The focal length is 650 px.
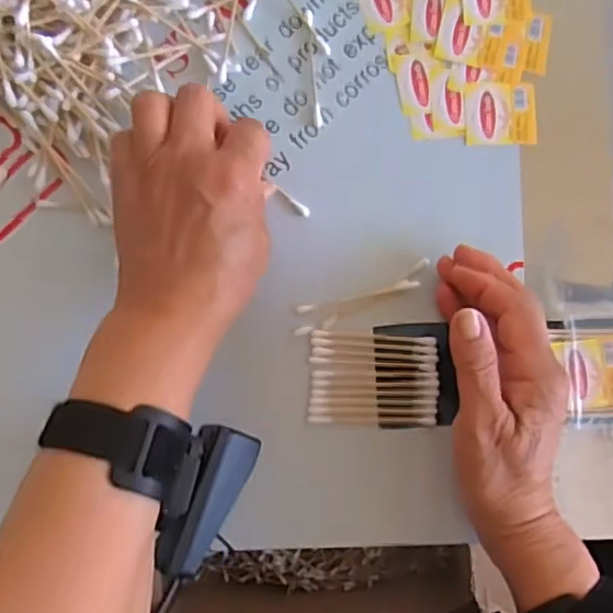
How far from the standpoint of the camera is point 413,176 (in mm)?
388

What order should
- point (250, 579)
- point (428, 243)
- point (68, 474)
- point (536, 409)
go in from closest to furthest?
point (68, 474), point (536, 409), point (428, 243), point (250, 579)

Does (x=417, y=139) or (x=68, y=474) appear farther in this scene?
(x=417, y=139)

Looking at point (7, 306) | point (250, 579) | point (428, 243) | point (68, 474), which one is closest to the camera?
point (68, 474)

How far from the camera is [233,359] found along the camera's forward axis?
1.254 ft

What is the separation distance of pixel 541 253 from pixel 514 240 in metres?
0.017

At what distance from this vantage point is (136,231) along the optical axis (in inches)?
12.86

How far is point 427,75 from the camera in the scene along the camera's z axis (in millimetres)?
389

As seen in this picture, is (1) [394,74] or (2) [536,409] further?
(1) [394,74]

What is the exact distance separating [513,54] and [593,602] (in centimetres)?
30.6

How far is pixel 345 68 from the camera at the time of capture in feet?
1.297

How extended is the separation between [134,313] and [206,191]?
0.216 ft

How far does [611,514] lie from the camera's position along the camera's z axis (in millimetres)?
359

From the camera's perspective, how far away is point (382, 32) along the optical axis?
39.5cm

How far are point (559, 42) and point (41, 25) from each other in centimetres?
30.3

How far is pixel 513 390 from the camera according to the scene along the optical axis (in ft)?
1.015

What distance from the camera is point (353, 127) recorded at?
0.393 metres

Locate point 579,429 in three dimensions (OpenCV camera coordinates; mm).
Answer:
(157, 70, 364)

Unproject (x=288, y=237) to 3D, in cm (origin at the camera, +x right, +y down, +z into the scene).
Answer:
(-1.0, -4.1, 38.7)

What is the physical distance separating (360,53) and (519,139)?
0.364ft

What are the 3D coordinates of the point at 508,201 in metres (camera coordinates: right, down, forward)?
(0.122, -0.064, 0.385)

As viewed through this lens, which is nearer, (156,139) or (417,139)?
(156,139)

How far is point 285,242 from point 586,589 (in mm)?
238
